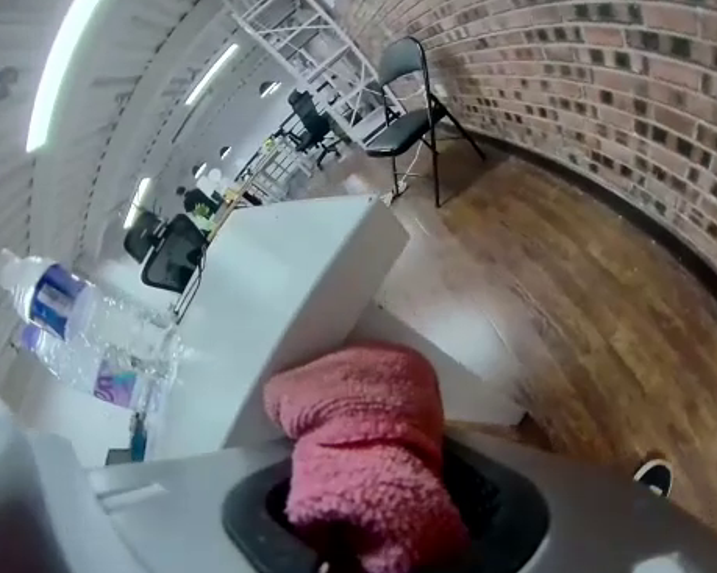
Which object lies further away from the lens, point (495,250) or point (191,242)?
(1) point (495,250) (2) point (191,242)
(2)

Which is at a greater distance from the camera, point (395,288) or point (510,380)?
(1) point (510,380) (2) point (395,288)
(2)

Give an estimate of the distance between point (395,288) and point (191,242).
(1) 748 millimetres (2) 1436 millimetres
(2)

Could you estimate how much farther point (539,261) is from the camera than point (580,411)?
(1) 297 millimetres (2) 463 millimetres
(1)

